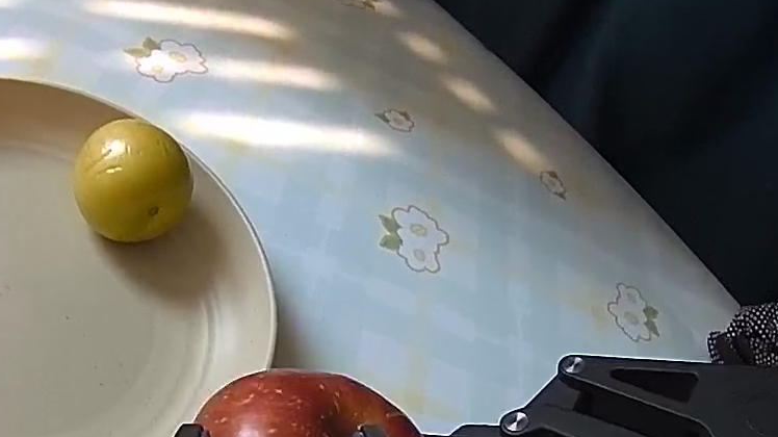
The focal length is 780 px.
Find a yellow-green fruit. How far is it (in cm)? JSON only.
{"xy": [132, 179], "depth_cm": 28.3}
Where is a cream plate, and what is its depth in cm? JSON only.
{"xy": [10, 353], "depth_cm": 25.3}
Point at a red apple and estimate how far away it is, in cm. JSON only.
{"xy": [282, 428], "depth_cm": 15.0}
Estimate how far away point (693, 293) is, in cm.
46.9
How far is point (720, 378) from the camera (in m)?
0.20
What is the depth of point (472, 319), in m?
0.36
